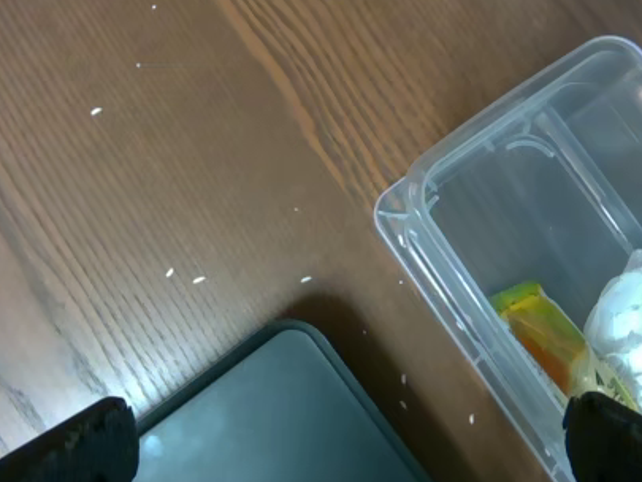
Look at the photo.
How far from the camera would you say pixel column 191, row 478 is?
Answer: 31.3cm.
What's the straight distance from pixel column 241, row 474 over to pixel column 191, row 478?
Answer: 3.0cm.
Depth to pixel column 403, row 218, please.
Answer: 32.6cm.
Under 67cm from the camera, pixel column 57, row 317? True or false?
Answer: True.
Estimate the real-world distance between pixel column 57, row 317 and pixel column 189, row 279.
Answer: 8.3cm.
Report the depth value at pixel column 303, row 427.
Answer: 31.6cm.
